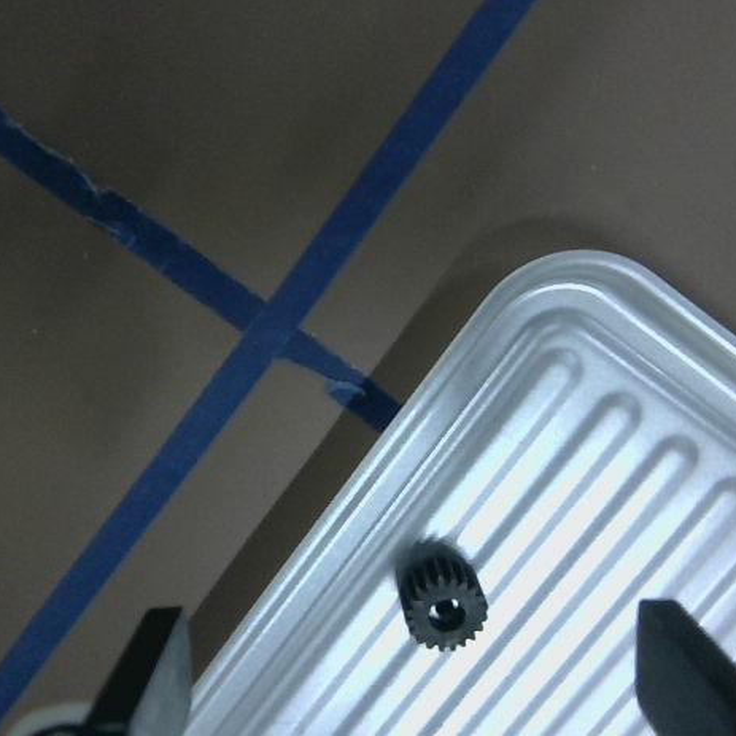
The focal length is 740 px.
**gripper axis vs the small black toothed bearing gear: inside 1 inch?
a) No
b) Yes**
b

**How far is the ribbed metal tray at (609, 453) laterally from where the fingertips are?
a) left: 2.2 inches
b) right: 2.2 inches**
b

**gripper pushed 2 inches where it points... still short of the small black toothed bearing gear?
a) Yes
b) No**
b

**Wrist camera view: which way, up or down, to aim the gripper at the ribbed metal tray?
a) down
b) up**
b

